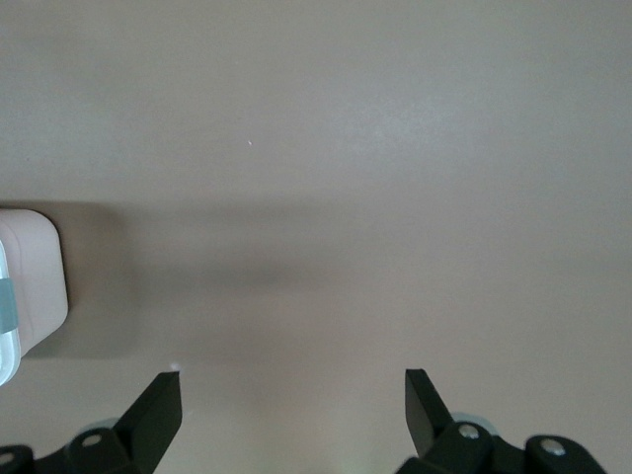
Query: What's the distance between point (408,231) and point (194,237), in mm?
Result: 320 mm or so.
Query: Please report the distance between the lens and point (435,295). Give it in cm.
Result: Roughly 57.7 cm.
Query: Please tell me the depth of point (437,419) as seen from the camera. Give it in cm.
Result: Approximately 11.4 cm.
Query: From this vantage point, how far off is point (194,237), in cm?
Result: Maybe 57.6 cm.
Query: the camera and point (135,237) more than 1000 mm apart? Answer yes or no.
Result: no
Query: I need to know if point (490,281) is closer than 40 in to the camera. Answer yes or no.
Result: yes
